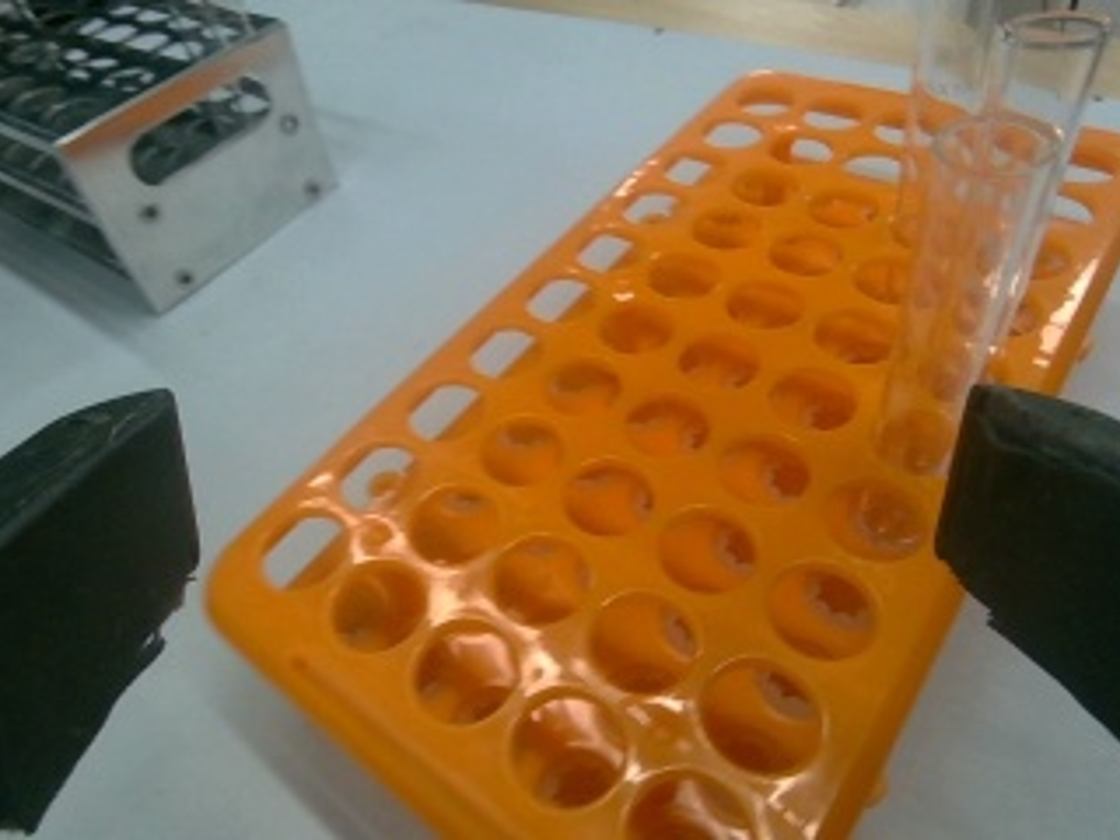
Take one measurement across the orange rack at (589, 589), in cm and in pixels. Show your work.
Physical size ≈ 13.0 cm
Opposite edges: (497, 294), (898, 724)
Size in pixels = sqrt((898 - 497)^2 + (724 - 294)^2) = 588 px
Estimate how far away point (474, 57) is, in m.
0.416
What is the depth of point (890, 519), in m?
0.144
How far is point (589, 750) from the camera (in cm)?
12.5
